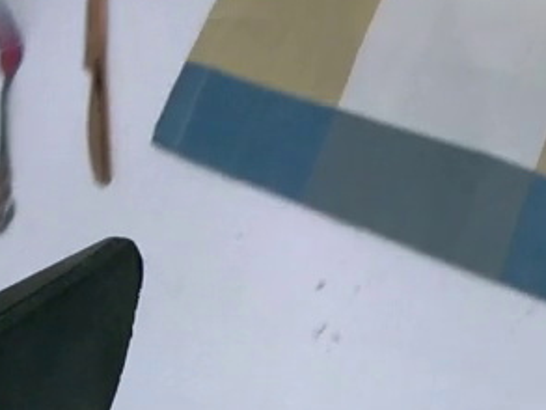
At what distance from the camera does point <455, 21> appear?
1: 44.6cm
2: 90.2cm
1
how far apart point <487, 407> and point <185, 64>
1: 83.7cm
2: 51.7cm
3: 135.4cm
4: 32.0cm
4
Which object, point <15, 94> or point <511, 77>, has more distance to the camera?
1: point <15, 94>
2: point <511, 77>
1
